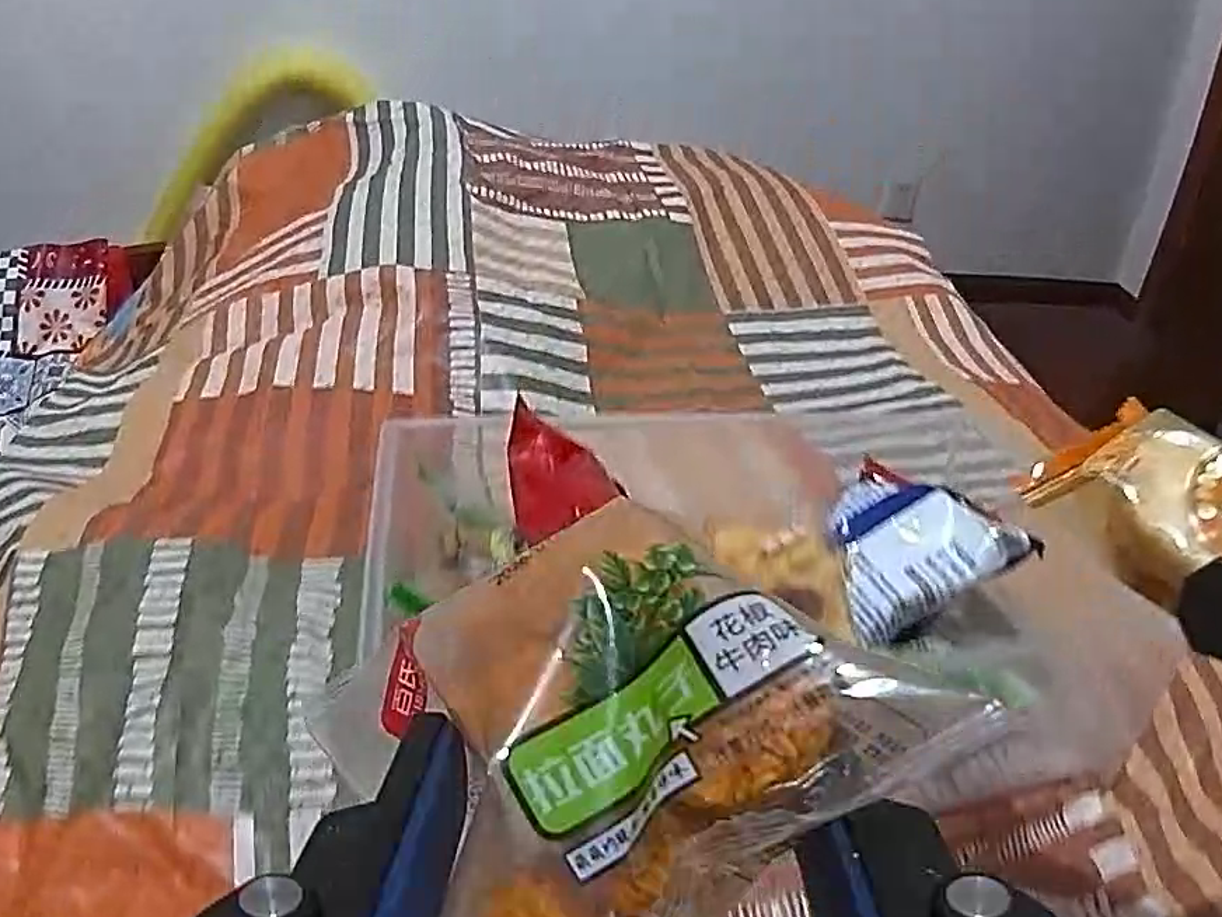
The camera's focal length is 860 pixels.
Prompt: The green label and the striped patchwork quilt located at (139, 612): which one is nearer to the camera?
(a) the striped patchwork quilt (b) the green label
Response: b

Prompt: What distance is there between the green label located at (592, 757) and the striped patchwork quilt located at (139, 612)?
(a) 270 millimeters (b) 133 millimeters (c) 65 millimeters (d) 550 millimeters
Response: a

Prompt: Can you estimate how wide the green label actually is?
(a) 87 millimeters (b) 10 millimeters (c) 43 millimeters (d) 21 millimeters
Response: b

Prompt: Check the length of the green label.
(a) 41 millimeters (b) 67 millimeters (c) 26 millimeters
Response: c

